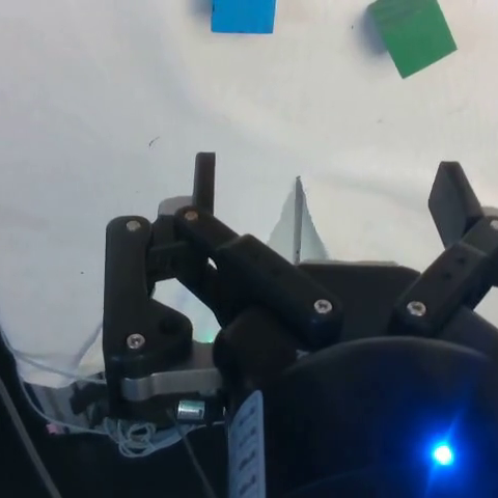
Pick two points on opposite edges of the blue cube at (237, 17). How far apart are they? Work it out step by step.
Actual span ≈ 4.8 cm
Edge pixels: (212, 17), (274, 17)
Span in the image = 274 − 212 = 62 px
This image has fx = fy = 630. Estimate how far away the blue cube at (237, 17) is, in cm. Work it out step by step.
Distance from the camera = focal length × actual span / span in the image = 630 × 4.8 / 62 = 48.8 cm
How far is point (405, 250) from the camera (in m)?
0.760
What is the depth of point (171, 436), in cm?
105.7
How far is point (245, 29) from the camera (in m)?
0.495
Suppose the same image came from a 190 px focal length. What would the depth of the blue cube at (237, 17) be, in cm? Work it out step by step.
Distance from the camera = focal length × actual span / span in the image = 190 × 4.8 / 62 = 14.7 cm
